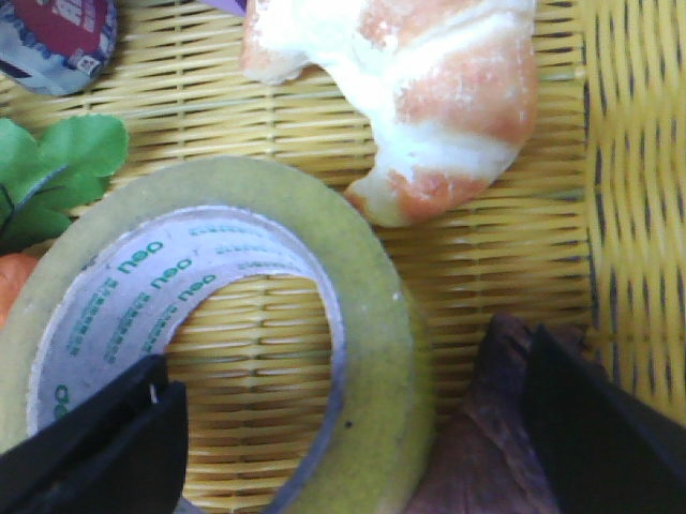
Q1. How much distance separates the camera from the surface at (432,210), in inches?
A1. around 6.2 inches

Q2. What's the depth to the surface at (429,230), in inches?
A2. around 7.2 inches

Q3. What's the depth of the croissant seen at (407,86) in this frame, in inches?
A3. around 6.0 inches

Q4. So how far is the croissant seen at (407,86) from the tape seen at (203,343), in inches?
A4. around 4.4 inches

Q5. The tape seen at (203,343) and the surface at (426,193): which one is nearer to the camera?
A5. the surface at (426,193)

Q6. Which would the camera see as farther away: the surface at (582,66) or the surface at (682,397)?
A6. the surface at (582,66)

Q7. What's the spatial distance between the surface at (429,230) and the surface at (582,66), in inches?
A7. around 3.0 inches

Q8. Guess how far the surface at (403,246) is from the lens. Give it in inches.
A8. around 7.2 inches

